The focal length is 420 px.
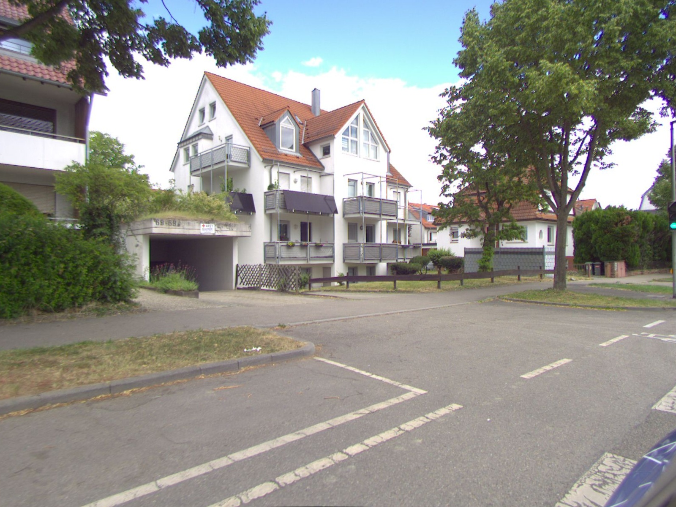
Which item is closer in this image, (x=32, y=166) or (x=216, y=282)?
(x=32, y=166)

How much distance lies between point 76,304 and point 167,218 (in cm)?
736

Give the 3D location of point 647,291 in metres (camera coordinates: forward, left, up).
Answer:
(16.97, -12.11, -1.42)

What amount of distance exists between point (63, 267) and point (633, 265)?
3517 centimetres

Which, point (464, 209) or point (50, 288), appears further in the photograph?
point (464, 209)

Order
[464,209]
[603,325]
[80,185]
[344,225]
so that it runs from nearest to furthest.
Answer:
1. [80,185]
2. [603,325]
3. [464,209]
4. [344,225]

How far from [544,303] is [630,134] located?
825 centimetres

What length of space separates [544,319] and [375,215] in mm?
16674

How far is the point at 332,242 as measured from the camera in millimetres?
25413

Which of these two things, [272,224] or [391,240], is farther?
[391,240]

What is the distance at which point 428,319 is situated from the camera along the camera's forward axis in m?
9.63

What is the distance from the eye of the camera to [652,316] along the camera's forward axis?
10823mm

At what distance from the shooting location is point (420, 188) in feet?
105

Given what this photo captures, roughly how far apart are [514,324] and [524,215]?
28343 mm

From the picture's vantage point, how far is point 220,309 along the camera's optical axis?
9.35m

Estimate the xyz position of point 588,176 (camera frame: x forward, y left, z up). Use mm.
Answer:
(14637, -8527, 2539)

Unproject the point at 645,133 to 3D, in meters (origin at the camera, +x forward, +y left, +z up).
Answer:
(16.42, -11.68, 4.41)

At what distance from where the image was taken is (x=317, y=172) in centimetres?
2623

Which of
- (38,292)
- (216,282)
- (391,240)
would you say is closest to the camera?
(38,292)

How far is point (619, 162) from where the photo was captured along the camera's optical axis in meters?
16.2

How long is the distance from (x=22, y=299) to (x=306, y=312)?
5.48 metres

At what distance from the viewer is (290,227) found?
24696 millimetres

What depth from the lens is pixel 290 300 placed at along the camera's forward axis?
12.1 metres
